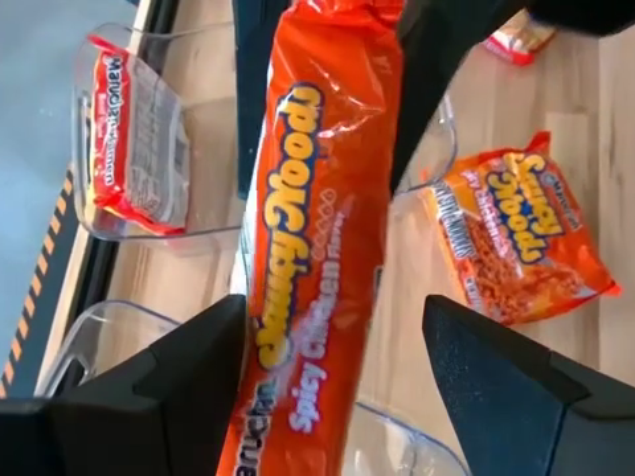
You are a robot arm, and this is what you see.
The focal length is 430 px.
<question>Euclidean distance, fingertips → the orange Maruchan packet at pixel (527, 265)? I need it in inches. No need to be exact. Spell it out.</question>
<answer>Ten inches</answer>
